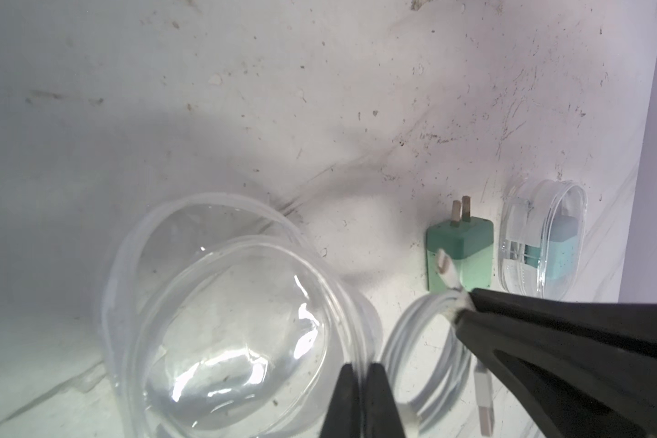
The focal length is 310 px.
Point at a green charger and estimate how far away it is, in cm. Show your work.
Position in the image: (462, 234)
Opposite edges: (425, 245), (493, 242)
Apparent size = √((493 - 425)² + (245 - 242)²) = 68 px
Real size ≈ 4.5 cm
Depth = focal length × real size / apparent size = 310 × 4.5 / 68 = 20.5 cm
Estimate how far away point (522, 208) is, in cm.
25.2
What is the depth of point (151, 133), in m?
0.105
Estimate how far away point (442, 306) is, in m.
0.122
